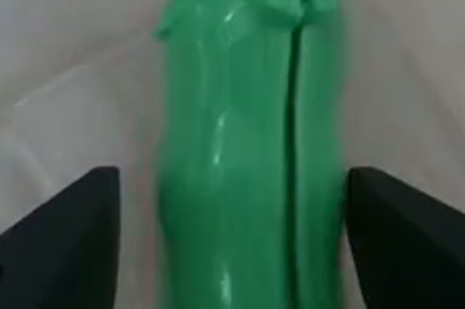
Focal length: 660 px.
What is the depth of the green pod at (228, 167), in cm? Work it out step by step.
Physical size ≈ 2.9 cm
Edges: (158, 168), (341, 166)
Size in pixels = √((341 − 158)² + (168 − 166)²) = 183 px
Distance from the camera = focal length × physical size ÷ size in pixels = 660 × 2.9 ÷ 183 = 10.5 cm
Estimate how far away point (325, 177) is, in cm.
10.4
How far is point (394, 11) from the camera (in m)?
0.122
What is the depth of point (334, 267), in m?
0.105
